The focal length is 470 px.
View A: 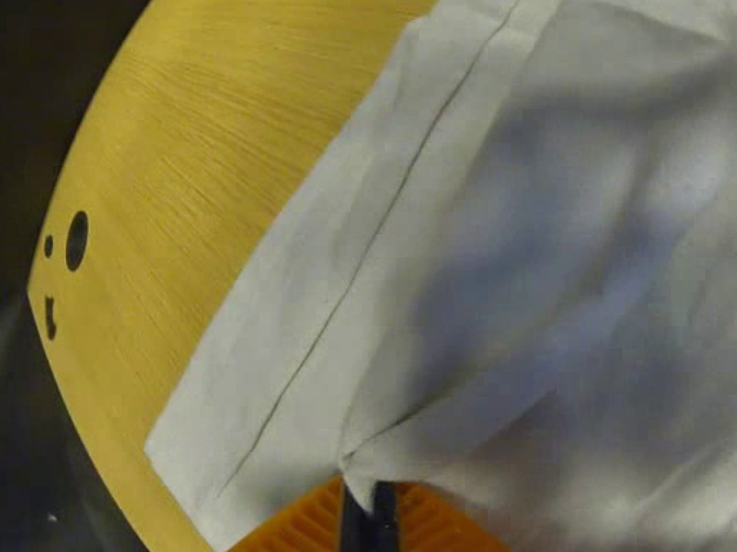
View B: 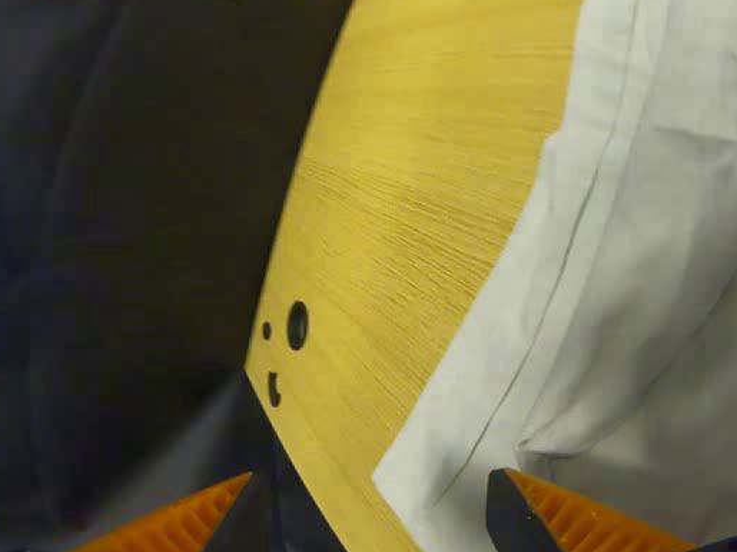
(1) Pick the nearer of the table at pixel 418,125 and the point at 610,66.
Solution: point at 610,66
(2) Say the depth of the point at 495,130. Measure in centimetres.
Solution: 27.4
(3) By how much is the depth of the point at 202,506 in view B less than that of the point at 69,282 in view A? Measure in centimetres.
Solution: 23.9
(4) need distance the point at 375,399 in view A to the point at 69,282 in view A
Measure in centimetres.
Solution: 34.4
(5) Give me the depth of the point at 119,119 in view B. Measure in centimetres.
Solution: 36.6
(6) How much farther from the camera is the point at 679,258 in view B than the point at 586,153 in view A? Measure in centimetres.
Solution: 3.4
